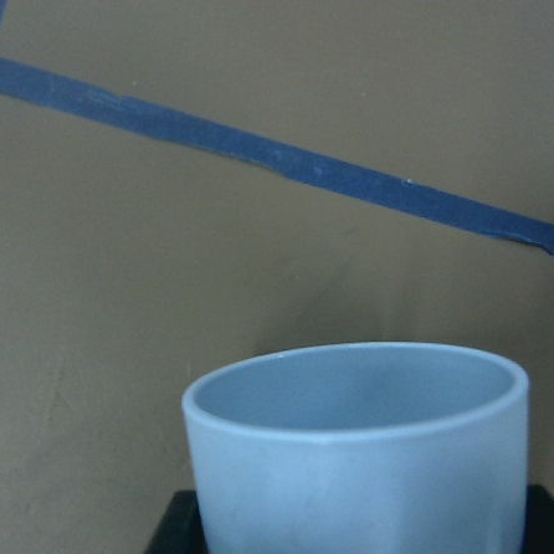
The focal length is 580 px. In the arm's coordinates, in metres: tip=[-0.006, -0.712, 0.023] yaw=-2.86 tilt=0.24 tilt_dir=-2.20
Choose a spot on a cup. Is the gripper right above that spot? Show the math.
Cup: pixel (358, 466)
Spot straight below the gripper: (356, 507)
Offset right in the image ~ -0.013 m
Offset up in the image ~ 0.024 m
Image right, in the arm's axes = (cos(yaw), sin(yaw)) = (cos(-2.86), sin(-2.86)) = (-0.961, -0.278)
Image up, in the arm's axes = (-sin(yaw), cos(yaw)) = (0.278, -0.961)
Move = offset right * image right + offset up * image up = -0.013 * (-0.961, -0.278) + 0.024 * (0.278, -0.961) = (0.019, -0.019) m
Target = tip + move = (-0.006, -0.712) + (0.019, -0.019) = (0.013, -0.731) m
Length of the move = sqrt(0.019**2 + (-0.019)**2) = 0.027 m
Lined up (within 0.02 m)? 0.027 >= 0.02, so no
